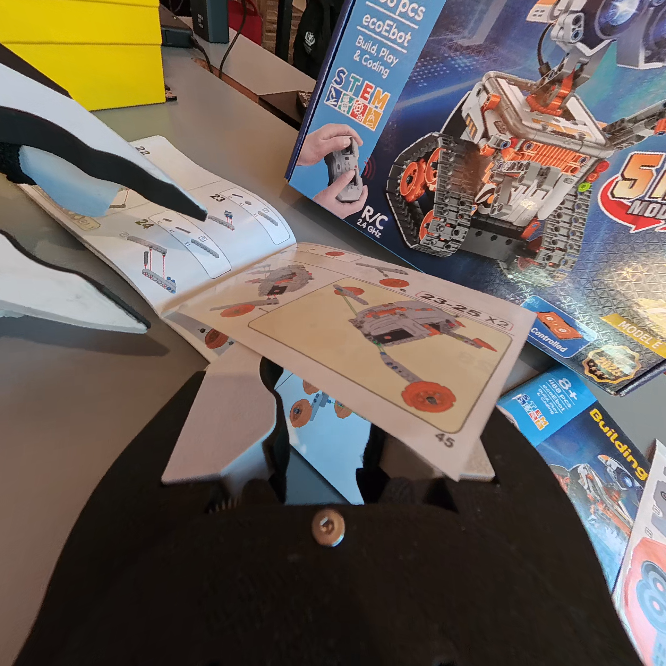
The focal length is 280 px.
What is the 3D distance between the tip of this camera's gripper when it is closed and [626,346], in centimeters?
21.0

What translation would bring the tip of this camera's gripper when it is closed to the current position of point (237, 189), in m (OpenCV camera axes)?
(-0.081, -0.110, 0.088)

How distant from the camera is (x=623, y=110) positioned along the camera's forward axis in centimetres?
15.8

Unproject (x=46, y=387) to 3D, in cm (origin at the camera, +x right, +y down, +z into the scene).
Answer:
(-14.3, 2.7, 14.0)

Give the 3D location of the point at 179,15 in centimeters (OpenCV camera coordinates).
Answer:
(-111.2, -230.2, 202.3)

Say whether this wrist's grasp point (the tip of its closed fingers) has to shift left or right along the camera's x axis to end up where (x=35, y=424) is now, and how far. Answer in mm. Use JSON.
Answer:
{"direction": "left", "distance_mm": 138}

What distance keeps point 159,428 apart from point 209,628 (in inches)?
1.84

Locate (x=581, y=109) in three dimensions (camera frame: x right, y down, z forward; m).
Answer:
(0.146, -0.131, 0.164)

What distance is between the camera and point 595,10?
0.492ft

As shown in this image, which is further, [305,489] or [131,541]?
[305,489]

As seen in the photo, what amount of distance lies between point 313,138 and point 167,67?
1.010 ft

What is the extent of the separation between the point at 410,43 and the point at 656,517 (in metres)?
0.353

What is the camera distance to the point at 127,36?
25.4 centimetres

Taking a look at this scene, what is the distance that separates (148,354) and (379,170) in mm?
208

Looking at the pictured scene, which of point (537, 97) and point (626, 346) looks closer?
point (537, 97)

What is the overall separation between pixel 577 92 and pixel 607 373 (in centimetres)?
18.3

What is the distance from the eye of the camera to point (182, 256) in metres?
0.183

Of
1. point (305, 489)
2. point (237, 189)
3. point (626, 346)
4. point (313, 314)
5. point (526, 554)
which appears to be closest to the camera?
point (526, 554)

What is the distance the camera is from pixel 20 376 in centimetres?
14.0

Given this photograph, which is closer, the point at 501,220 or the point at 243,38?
the point at 501,220

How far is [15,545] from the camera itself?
0.109 m

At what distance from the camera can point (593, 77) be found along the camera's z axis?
6.23 inches

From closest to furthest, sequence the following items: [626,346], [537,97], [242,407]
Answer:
[242,407]
[537,97]
[626,346]

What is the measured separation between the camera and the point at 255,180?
0.281 m

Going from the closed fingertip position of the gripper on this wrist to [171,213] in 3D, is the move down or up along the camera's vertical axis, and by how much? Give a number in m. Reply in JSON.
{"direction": "up", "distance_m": 0.072}

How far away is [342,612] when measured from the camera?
0.041 metres

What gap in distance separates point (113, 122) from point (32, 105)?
0.720 ft
